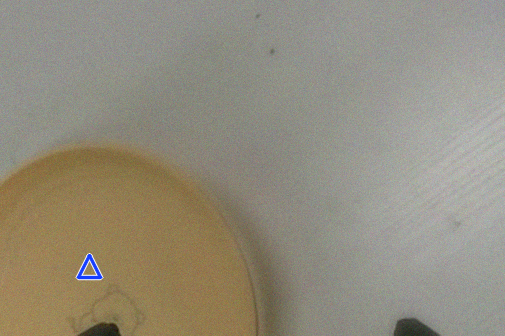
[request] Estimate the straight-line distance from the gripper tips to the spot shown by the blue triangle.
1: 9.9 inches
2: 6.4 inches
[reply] 1
